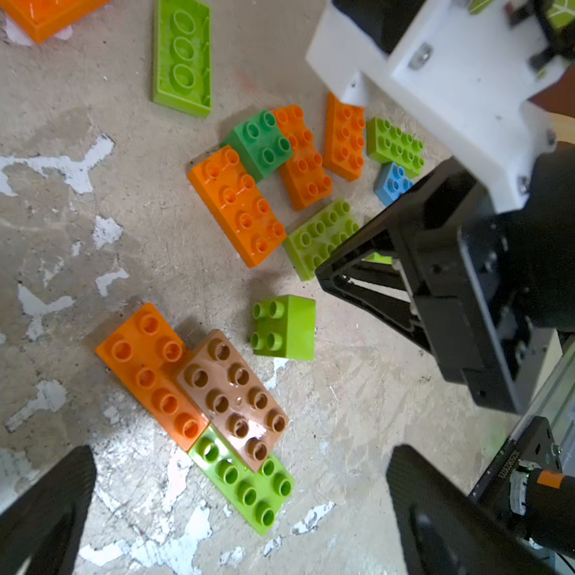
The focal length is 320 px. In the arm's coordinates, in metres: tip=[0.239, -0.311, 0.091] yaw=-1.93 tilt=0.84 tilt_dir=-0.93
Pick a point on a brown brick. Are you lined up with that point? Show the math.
Brown brick: pixel (231, 398)
Going straight down, the gripper lands at: (171, 423)
Gap right in the picture ~ 0.028 m
Gap up in the picture ~ 0.009 m
Picture right, in the arm's axes = (cos(yaw), sin(yaw)) = (cos(-1.93), sin(-1.93)) = (-0.352, -0.936)
Picture up, in the arm's axes = (-sin(yaw), cos(yaw)) = (0.936, -0.352)
Move = gap right * picture right + gap up * picture up = 0.028 * (-0.352, -0.936) + 0.009 * (0.936, -0.352) = (-0.001, -0.029) m
Target = tip + move = (0.239, -0.311) + (-0.001, -0.029) = (0.238, -0.340) m
Length of the move = sqrt((-0.001)**2 + (-0.029)**2) = 0.029 m
Lined up (within 0.02 m)? 0.029 >= 0.02, so no
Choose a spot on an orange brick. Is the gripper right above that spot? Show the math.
Orange brick: pixel (148, 368)
Going straight down, the gripper lands at: (171, 423)
Gap right in the picture ~ -0.014 m
Gap up in the picture ~ 0.024 m
Picture right, in the arm's axes = (cos(yaw), sin(yaw)) = (cos(-1.93), sin(-1.93)) = (-0.352, -0.936)
Picture up, in the arm's axes = (-sin(yaw), cos(yaw)) = (0.936, -0.352)
Move = gap right * picture right + gap up * picture up = -0.014 * (-0.352, -0.936) + 0.024 * (0.936, -0.352) = (0.027, 0.005) m
Target = tip + move = (0.239, -0.311) + (0.027, 0.005) = (0.266, -0.306) m
Length of the move = sqrt(0.027**2 + 0.005**2) = 0.027 m
Lined up (within 0.02 m)? 0.027 >= 0.02, so no
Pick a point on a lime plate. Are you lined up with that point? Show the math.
Lime plate: pixel (246, 485)
Going straight down, the gripper lands at: (171, 423)
Gap right in the picture ~ 0.041 m
Gap up in the picture ~ -0.033 m
Picture right, in the arm's axes = (cos(yaw), sin(yaw)) = (cos(-1.93), sin(-1.93)) = (-0.352, -0.936)
Picture up, in the arm's axes = (-sin(yaw), cos(yaw)) = (0.936, -0.352)
Move = gap right * picture right + gap up * picture up = 0.041 * (-0.352, -0.936) + (-0.033) * (0.936, -0.352) = (-0.045, -0.027) m
Target = tip + move = (0.239, -0.311) + (-0.045, -0.027) = (0.194, -0.338) m
Length of the move = sqrt((-0.045)**2 + (-0.027)**2) = 0.052 m
Lined up (within 0.02 m)? 0.052 >= 0.02, so no
